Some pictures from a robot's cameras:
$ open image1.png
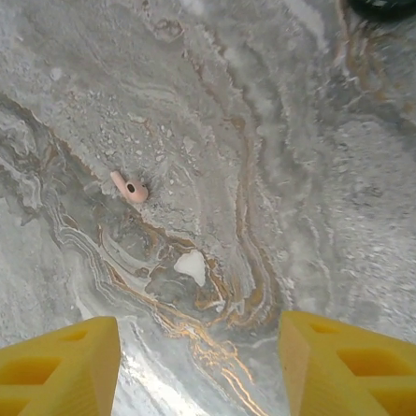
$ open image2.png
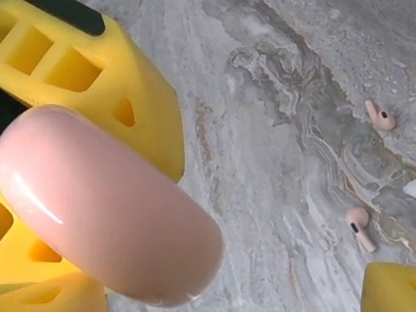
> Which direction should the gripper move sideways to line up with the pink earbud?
right
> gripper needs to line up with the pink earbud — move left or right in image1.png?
left
